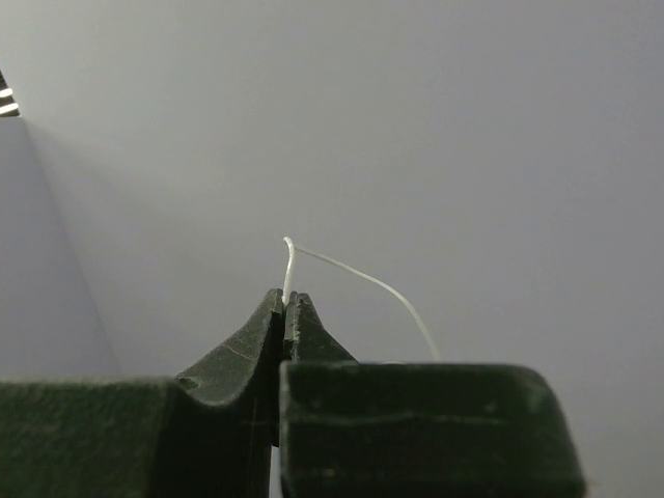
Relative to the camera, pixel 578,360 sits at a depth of 64.6 centimetres.
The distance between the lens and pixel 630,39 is 51.5 centimetres.
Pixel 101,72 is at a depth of 75.1 centimetres.
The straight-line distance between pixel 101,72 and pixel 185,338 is 51.6 centimetres.
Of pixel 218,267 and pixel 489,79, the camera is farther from pixel 218,267.
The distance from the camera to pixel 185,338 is 88.8 centimetres.
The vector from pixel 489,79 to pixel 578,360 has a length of 40.4 centimetres.
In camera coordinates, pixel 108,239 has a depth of 87.0 centimetres.
